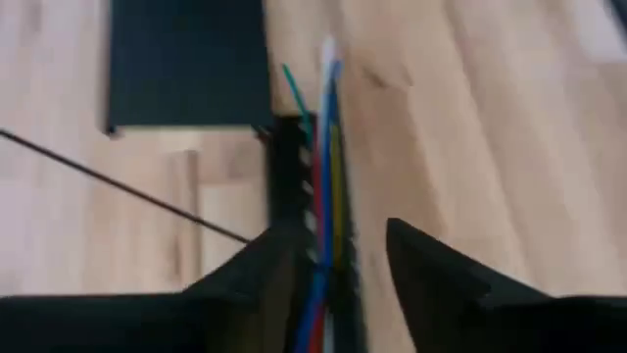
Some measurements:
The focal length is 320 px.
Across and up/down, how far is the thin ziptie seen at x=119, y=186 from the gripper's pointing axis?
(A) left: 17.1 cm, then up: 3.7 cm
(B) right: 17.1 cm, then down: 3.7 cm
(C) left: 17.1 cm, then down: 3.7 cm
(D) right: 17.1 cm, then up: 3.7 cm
C
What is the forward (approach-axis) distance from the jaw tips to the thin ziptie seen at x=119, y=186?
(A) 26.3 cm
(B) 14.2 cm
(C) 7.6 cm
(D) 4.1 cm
B
